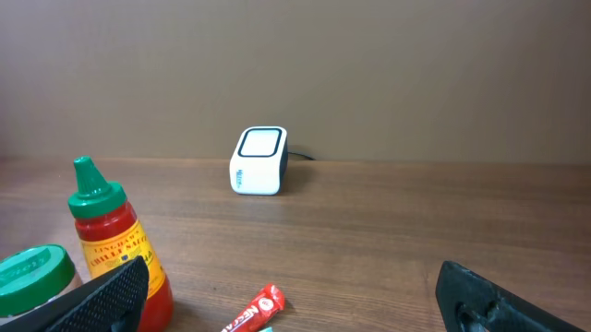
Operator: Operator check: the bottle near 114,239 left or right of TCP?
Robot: Left
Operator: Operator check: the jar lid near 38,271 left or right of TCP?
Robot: Left
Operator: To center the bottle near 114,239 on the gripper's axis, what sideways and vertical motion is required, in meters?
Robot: 0.146 meters left / 0.084 meters down
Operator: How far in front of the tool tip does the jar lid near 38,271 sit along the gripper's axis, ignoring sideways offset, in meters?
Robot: ~0.126 meters
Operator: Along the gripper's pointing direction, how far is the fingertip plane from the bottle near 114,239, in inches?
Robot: ~4.8 inches
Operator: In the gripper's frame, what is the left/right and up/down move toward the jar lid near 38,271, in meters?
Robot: 0.226 meters left / 0.124 meters down
